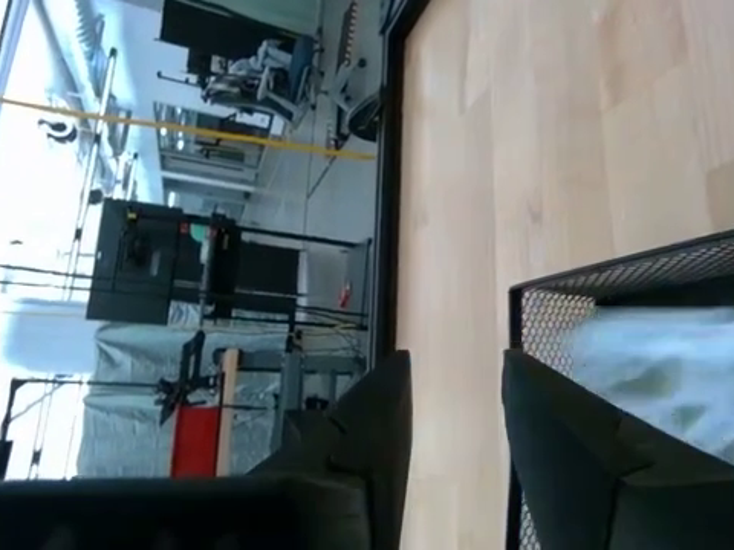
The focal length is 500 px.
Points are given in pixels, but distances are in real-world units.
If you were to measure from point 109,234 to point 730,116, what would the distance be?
2741 millimetres

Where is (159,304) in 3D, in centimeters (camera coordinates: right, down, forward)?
(-104.7, 15.2, 259.8)

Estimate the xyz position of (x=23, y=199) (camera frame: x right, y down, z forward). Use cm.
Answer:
(-236.1, -52.2, 358.9)

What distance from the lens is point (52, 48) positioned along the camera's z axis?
4.13 metres

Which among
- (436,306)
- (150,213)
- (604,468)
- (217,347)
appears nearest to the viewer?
(604,468)

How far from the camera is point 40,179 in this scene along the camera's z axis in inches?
143.79

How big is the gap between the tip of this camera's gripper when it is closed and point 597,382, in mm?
115

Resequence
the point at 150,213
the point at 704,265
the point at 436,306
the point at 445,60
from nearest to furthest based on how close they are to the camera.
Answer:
1. the point at 704,265
2. the point at 436,306
3. the point at 445,60
4. the point at 150,213

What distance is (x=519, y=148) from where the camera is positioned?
0.29 m

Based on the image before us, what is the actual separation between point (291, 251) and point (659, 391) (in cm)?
325.8

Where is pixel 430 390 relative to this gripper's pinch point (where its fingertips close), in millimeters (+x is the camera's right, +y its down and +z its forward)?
(29, 66, 257)

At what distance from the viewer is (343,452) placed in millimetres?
63

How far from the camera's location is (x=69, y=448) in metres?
3.07

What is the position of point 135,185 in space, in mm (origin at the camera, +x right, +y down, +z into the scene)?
(-1928, -749, 4294)

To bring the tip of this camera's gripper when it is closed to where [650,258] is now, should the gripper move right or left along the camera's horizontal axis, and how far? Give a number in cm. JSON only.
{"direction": "right", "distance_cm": 6.2}

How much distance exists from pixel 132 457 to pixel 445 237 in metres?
2.99

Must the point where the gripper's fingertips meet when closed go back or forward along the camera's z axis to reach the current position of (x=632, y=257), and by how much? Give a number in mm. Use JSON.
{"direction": "forward", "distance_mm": 30}

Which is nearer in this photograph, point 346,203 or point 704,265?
point 704,265

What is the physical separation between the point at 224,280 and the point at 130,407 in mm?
950

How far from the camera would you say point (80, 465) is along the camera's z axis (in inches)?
109.17

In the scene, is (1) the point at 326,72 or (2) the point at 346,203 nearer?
(2) the point at 346,203

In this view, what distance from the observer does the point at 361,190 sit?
143.15 inches

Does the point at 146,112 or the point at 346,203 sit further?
the point at 146,112

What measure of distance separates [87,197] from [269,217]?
1494 millimetres

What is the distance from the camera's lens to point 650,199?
0.642ft

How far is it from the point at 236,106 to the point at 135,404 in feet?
8.29

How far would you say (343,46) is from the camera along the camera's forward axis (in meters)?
4.66
